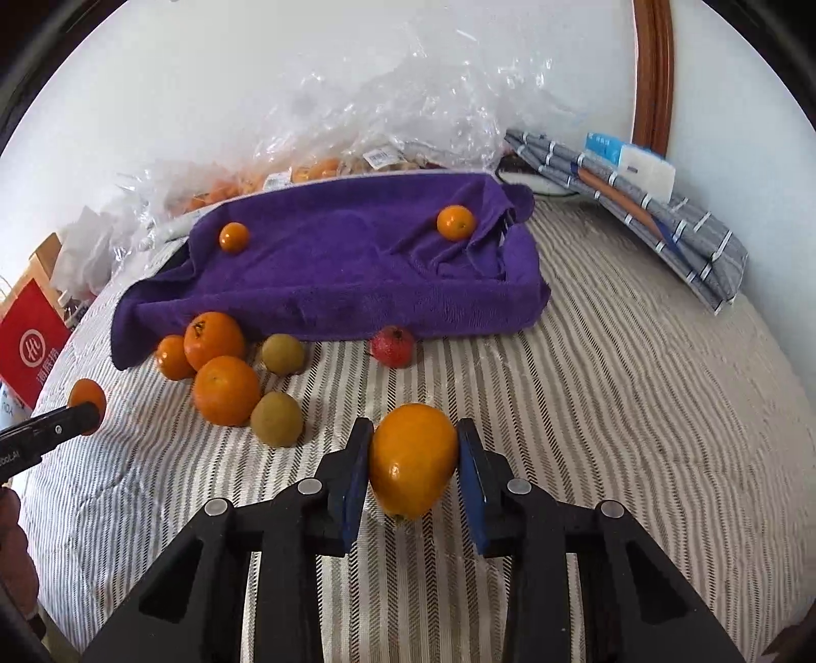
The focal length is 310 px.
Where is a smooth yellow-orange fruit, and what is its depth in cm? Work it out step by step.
Location: (412, 459)
Edges: (369, 452), (454, 470)
Size in the image = √((454 − 369)² + (470 − 452)²) = 87 px
Actual size ≈ 2.9 cm
Distance = focal length × actual size / size in the image = 310 × 2.9 / 87 = 10.3 cm
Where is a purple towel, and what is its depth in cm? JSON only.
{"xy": [358, 265], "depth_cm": 23.9}
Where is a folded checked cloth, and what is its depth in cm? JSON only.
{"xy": [662, 235], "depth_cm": 21.2}
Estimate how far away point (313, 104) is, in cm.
35.5
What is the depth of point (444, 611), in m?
0.091
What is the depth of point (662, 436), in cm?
12.8
